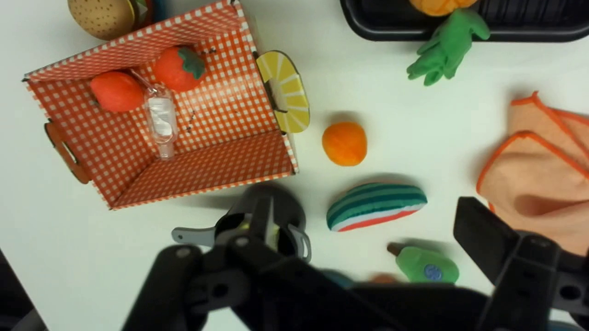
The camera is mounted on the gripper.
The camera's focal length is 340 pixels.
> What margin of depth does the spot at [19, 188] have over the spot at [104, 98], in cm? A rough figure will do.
21
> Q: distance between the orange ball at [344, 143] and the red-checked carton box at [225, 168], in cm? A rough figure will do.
14
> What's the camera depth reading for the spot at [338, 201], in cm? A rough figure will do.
47
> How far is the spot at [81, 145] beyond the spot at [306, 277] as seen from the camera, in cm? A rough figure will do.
30
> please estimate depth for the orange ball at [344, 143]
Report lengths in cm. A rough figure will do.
39
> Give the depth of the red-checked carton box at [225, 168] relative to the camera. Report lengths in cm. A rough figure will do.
40
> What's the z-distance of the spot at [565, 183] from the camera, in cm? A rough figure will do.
38
